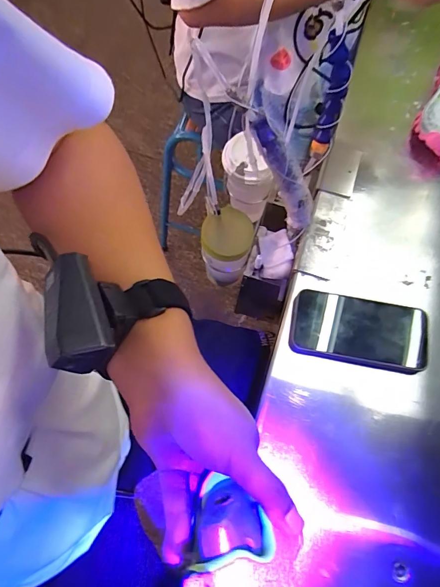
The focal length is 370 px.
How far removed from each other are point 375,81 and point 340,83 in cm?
27.8

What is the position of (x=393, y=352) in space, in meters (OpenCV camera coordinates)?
(0.205, 0.070, 0.421)

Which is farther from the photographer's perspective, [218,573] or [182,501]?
[182,501]

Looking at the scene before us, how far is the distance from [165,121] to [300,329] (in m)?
1.570

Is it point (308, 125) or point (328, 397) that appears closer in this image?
point (328, 397)

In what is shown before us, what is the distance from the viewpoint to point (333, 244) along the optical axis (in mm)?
493

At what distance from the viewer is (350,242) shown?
1.635 feet

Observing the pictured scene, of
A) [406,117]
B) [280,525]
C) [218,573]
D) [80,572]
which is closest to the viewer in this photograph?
[218,573]

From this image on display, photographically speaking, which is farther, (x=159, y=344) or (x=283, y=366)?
(x=283, y=366)

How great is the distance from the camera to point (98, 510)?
36.6 cm

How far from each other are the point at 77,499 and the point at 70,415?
0.270 feet

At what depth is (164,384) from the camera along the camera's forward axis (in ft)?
0.765

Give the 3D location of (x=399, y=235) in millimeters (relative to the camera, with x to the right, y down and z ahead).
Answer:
(252, -80, 514)

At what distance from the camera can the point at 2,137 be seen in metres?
0.216

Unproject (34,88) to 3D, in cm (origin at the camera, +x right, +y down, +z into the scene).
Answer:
(-9.5, -10.5, 20.2)

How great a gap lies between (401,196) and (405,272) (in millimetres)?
135

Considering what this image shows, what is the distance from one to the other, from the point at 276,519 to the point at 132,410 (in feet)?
0.375

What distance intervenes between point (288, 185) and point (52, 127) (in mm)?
281

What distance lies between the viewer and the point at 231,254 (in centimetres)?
52.0

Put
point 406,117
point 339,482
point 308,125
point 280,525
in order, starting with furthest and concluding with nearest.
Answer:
point 308,125 → point 406,117 → point 339,482 → point 280,525

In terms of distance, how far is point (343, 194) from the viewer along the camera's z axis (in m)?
0.531

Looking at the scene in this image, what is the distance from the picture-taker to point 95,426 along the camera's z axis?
37.5 centimetres

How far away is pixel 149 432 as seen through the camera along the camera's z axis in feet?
0.794
